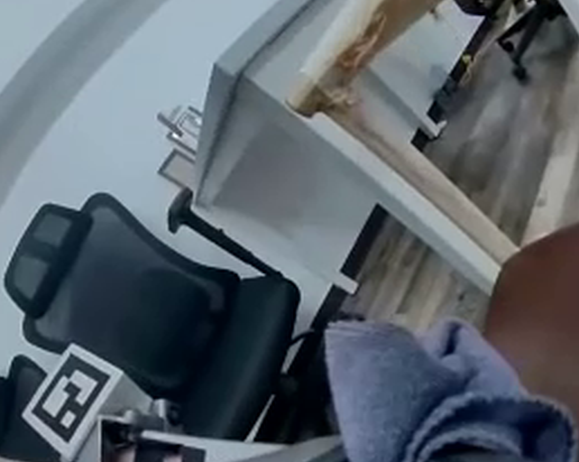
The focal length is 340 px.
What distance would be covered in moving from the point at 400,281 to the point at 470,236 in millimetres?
909

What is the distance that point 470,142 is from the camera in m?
1.286

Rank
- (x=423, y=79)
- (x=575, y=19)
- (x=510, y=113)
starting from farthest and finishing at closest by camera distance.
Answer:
(x=423, y=79)
(x=510, y=113)
(x=575, y=19)

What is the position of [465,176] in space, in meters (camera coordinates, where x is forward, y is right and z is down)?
(1.181, 0.656, -0.229)

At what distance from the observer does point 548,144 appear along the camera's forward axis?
2.833 feet

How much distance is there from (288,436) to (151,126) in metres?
1.171

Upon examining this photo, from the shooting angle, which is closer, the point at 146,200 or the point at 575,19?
the point at 575,19

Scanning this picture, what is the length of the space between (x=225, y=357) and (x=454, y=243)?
66.3cm

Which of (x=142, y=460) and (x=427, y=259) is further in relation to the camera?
(x=427, y=259)

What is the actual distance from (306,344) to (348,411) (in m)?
1.340

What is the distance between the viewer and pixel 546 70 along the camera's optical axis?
108.4cm

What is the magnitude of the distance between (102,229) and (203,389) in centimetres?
58.9

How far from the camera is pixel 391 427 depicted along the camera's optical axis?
7.8 cm

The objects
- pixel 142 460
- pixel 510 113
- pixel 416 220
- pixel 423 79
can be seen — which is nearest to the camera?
pixel 142 460

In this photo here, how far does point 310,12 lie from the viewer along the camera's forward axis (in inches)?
15.26

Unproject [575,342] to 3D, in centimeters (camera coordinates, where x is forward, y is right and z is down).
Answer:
(18.3, 20.8, 8.0)

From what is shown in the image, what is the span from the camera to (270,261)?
4.465 feet

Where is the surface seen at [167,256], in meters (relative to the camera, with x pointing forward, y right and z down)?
(1.126, -0.395, 0.077)

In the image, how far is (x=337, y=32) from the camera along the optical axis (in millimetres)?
228

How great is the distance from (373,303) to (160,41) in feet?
4.235

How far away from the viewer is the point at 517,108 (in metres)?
1.121

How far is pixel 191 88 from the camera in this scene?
4.284ft

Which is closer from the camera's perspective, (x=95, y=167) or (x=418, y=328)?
(x=418, y=328)
